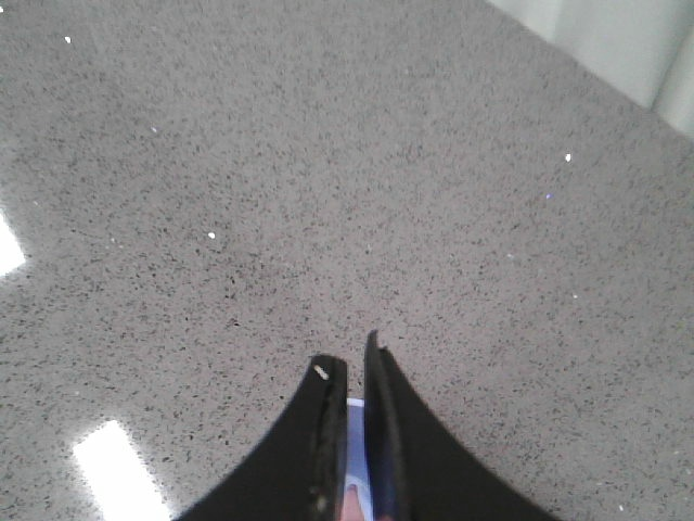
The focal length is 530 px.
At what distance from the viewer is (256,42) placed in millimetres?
516

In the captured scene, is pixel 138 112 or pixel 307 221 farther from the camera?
pixel 138 112

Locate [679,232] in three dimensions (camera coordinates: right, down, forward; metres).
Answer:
(0.259, -0.012, 0.416)

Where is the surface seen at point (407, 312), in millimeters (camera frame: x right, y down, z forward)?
(44, 45, 372)

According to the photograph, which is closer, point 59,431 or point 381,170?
point 59,431

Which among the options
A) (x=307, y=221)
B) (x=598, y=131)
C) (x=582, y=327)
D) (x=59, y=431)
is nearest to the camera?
(x=59, y=431)

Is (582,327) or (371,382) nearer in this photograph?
(371,382)

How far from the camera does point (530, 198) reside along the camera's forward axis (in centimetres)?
42.9

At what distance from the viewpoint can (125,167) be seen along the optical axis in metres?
0.430

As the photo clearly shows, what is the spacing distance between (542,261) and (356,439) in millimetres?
335

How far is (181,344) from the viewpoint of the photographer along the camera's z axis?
354 millimetres

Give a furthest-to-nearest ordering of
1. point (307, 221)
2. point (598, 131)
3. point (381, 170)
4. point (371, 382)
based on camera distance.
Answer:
point (598, 131) > point (381, 170) > point (307, 221) > point (371, 382)

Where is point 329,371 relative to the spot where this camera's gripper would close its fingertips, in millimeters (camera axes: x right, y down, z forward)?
(-6, -8, -13)

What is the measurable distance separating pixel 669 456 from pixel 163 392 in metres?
0.314

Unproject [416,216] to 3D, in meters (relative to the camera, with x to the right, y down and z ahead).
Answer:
(0.057, -0.024, 0.415)

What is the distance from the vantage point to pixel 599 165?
450 millimetres

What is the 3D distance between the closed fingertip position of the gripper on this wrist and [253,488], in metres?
0.051

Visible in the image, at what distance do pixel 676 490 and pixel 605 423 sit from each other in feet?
0.166

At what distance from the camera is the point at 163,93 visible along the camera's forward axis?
0.474 m

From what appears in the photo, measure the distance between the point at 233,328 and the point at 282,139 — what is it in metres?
0.173

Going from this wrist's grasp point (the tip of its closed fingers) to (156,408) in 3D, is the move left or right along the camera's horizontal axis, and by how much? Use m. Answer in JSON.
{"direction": "left", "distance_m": 0.118}

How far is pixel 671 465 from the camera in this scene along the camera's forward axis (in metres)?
0.325

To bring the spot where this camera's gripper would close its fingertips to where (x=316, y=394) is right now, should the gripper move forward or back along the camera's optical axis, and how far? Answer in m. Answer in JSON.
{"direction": "back", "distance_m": 0.023}

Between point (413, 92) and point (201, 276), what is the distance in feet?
0.834

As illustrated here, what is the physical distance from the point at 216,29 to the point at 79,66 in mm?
130

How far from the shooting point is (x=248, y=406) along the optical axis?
0.334 m

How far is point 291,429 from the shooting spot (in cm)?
8.3
